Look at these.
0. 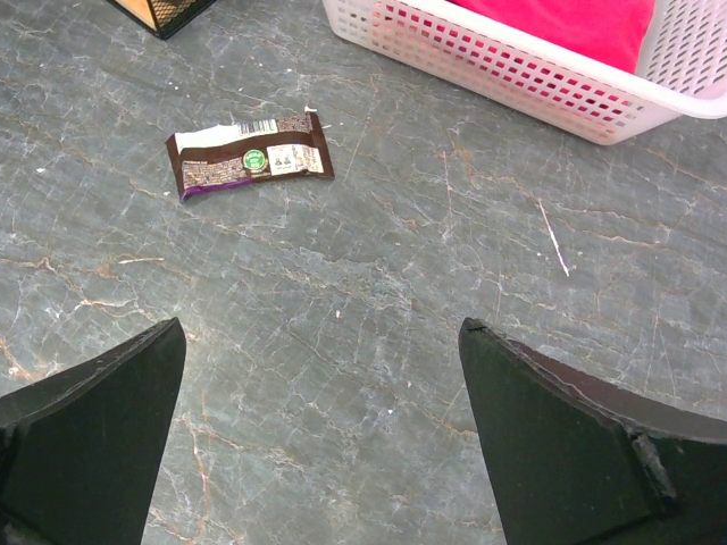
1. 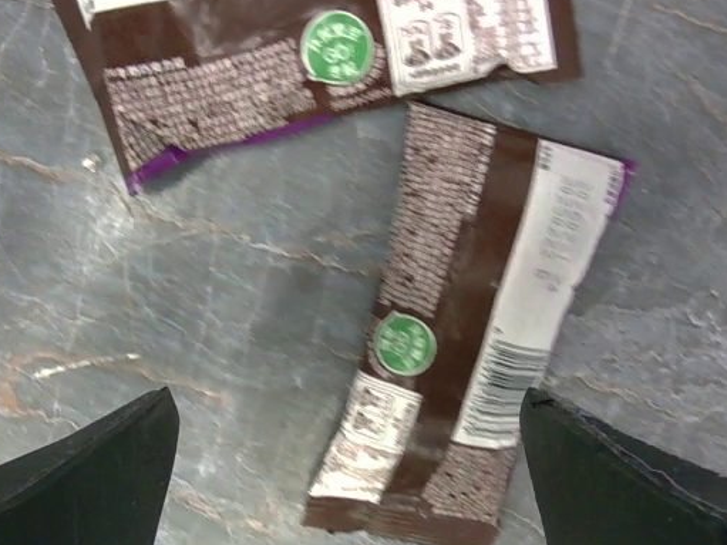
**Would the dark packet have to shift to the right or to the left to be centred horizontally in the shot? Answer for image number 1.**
Left.

